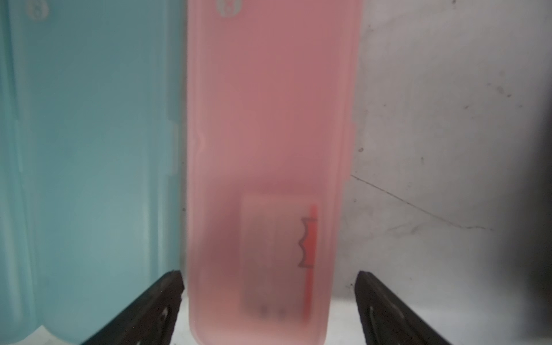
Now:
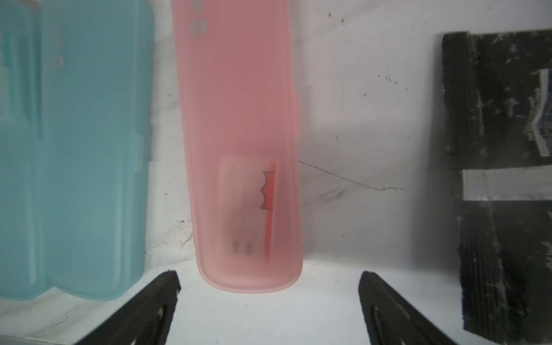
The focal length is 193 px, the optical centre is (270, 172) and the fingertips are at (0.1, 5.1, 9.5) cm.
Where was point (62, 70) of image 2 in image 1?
[46, 25]
